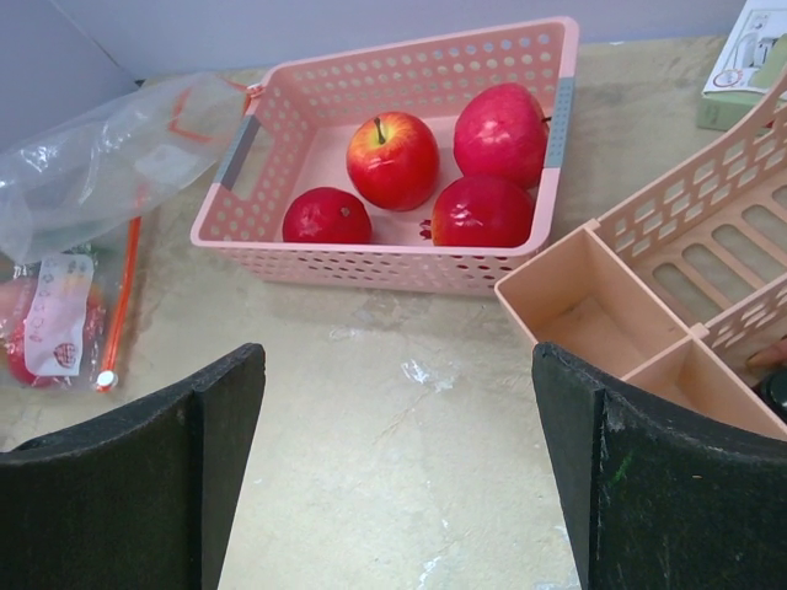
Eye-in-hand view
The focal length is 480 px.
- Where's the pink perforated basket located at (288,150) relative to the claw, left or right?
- left
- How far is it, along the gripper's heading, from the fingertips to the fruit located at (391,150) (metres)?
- 0.25 m
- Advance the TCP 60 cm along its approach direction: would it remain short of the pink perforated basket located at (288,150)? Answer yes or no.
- no
